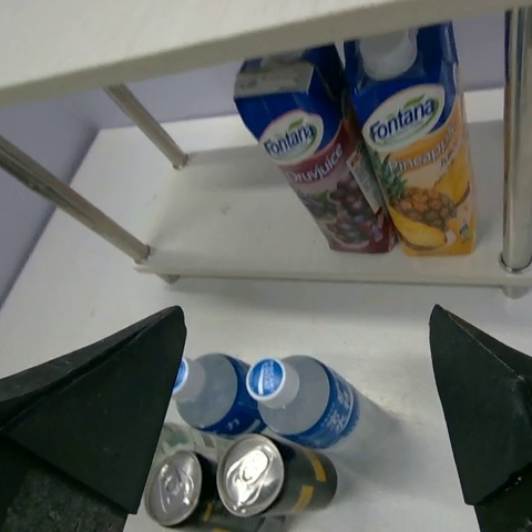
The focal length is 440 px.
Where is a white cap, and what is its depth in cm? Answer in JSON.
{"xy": [389, 54], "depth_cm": 25.3}
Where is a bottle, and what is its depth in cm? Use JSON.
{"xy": [214, 401], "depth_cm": 32.9}
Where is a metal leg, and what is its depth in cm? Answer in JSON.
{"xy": [531, 27], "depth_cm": 20.1}
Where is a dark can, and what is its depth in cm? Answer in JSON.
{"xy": [268, 477], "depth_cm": 31.7}
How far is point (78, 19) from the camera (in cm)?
31.6
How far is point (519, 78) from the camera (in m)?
0.229
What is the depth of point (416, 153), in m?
0.306
